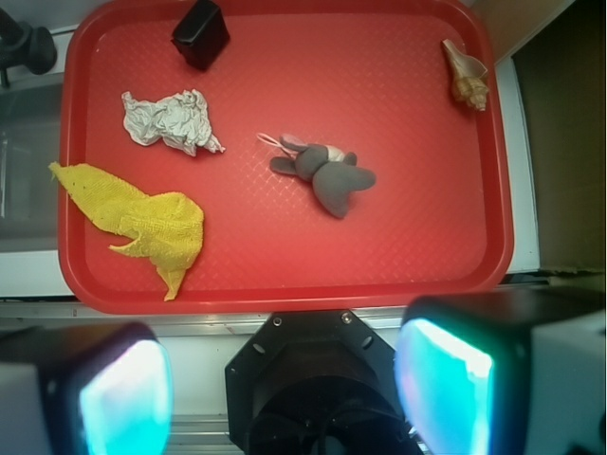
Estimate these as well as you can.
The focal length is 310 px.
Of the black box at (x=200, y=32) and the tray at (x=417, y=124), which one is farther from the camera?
The tray
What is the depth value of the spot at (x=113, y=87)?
28.5 cm
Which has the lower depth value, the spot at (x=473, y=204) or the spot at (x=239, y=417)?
The spot at (x=239, y=417)
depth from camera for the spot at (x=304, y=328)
26.1 cm
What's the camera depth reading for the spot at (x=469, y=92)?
27.4 cm
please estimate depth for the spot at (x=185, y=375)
27.2 cm
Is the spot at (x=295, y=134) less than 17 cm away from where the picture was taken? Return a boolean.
False
